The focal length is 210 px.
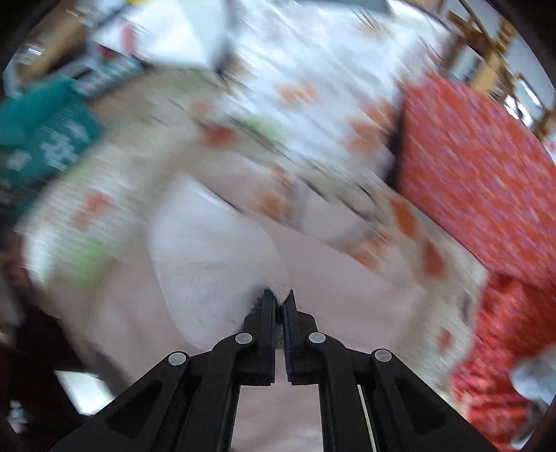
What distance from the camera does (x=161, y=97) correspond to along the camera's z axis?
407 millimetres

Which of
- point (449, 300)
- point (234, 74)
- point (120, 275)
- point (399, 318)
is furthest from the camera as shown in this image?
point (234, 74)

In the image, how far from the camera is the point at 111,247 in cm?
25.2

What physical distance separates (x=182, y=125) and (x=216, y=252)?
1.230 ft

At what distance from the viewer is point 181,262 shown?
0.491 feet

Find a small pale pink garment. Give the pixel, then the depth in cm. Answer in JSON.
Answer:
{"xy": [215, 250], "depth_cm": 14.7}

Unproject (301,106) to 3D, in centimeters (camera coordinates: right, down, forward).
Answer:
(5.1, -25.4, 35.1)

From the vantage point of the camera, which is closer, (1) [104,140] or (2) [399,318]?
(2) [399,318]

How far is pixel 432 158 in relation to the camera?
35.7cm

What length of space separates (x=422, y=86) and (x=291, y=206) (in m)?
0.369

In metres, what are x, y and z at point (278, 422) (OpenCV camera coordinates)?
(0.005, 0.228, 0.193)

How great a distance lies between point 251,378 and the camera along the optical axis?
0.065m

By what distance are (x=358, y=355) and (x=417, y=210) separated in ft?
1.449

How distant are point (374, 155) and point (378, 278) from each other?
0.249m

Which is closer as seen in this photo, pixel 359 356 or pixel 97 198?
pixel 359 356

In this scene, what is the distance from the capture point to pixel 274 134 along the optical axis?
40.3 cm

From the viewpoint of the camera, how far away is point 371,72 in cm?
25.9

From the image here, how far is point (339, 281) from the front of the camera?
0.285m
